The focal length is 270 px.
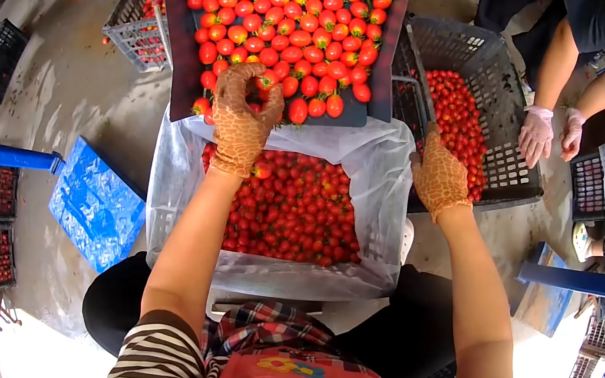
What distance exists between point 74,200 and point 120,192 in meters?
0.220

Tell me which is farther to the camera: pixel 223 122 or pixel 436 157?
pixel 436 157

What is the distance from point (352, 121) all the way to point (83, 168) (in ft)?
2.666

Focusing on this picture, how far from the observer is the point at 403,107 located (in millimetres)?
667

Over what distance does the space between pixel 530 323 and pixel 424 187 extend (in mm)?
944

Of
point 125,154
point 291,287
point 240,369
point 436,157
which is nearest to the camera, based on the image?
point 240,369

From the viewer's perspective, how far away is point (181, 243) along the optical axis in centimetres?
27.6

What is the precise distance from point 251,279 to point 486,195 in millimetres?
730

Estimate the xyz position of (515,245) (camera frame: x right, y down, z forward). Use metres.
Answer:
(0.785, 0.216, 0.740)

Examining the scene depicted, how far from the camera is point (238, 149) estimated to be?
0.296 metres

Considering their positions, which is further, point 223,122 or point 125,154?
point 125,154

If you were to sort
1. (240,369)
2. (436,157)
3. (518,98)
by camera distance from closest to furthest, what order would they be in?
(240,369) → (436,157) → (518,98)

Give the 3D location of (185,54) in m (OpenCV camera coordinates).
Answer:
(-0.163, -0.185, 0.310)

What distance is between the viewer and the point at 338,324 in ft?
2.282

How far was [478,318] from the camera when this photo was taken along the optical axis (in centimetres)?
23.1

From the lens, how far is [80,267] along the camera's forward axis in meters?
0.691

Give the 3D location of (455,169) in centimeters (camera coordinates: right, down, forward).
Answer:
(19.8, -2.4, 30.5)

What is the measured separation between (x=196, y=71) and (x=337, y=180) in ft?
1.476

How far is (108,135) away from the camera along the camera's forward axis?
0.738m

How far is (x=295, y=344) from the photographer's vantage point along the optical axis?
389 millimetres

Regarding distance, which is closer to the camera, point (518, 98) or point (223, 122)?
point (223, 122)

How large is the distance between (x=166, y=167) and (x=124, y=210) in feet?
0.974

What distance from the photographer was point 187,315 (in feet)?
0.851
